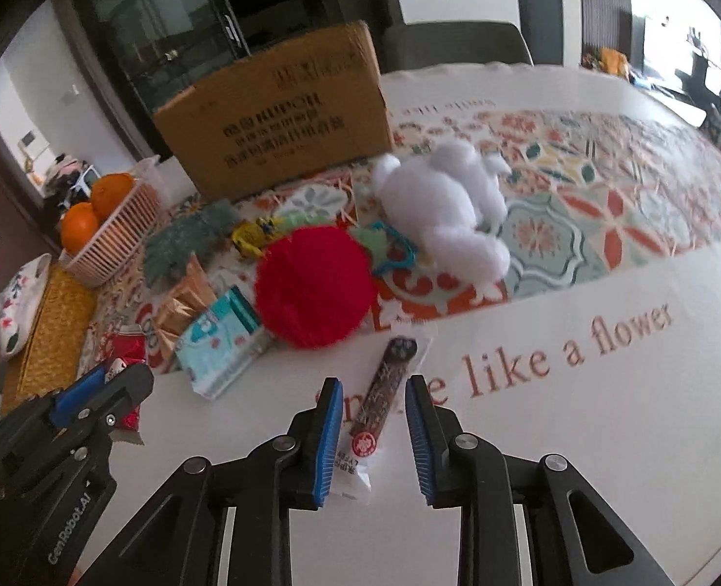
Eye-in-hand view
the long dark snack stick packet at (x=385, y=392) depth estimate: 16.5 centimeters.
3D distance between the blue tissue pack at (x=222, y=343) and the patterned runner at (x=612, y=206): 35.3 centimeters.
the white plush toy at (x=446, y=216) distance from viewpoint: 18.1 centimeters.
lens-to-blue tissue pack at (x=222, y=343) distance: 18.6 centimeters.
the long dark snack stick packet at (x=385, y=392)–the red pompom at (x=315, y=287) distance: 7.2 centimeters.
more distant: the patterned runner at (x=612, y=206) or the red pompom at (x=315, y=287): The patterned runner.
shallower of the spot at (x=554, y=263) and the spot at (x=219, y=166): The spot at (x=554, y=263).
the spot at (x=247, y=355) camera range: 19.3 centimeters.
